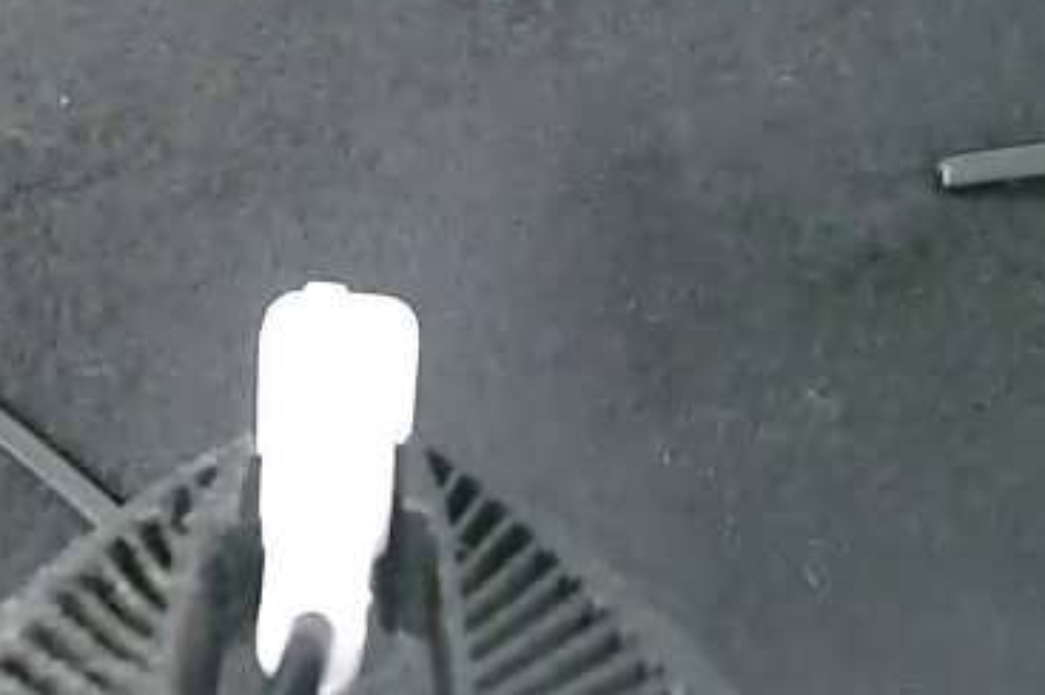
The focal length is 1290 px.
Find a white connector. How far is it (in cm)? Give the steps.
Position in the image: (337, 351)
Endpoints: (261, 486), (392, 493)
Apparent span = sqrt((392 - 261)^2 + (493 - 486)^2) = 131 px
Real span: about 1.3 cm
Depth = focal length * real span / apparent span = 1290 * 1.3 / 131 = 12.8 cm
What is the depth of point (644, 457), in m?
0.19
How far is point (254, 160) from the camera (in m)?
0.20
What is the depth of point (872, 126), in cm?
19.1
